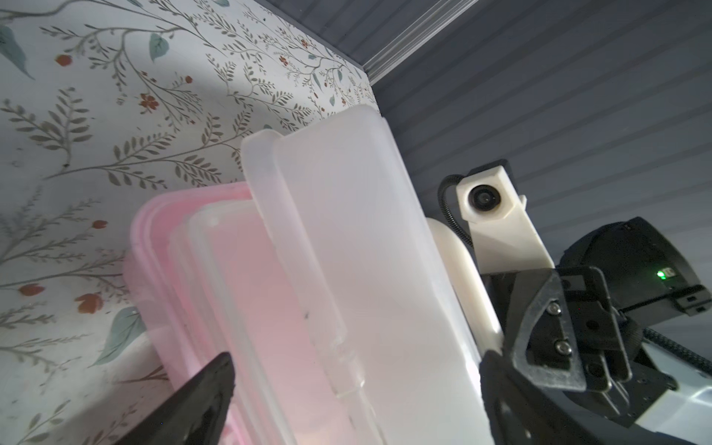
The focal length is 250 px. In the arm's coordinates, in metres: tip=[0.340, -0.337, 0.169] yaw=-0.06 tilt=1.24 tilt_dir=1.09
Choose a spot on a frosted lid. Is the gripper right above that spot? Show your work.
Frosted lid: at (335, 197)
Spot straight below the gripper: (188, 382)
Offset right in the image ≈ -0.028 m (measured parallel to the ground, though from here the point appears right of the landing spot)
Offset up in the image ≈ 0.052 m
Image right, in the arm's axes = (cos(yaw), sin(yaw)) = (cos(-0.06), sin(-0.06)) = (0.998, -0.060)
Image up, in the arm's axes = (-sin(yaw), cos(yaw)) = (0.060, 0.998)
Move = offset right · image right + offset up · image up = -0.028 · (0.998, -0.060) + 0.052 · (0.060, 0.998) = (-0.025, 0.054) m
Target = tip + move = (0.340, -0.337) + (-0.025, 0.054) = (0.315, -0.283) m
Length of the move = √((-0.025)² + 0.054²) = 0.060 m
Lined up (within 0.02 m)? 0.060 ≥ 0.02, so no
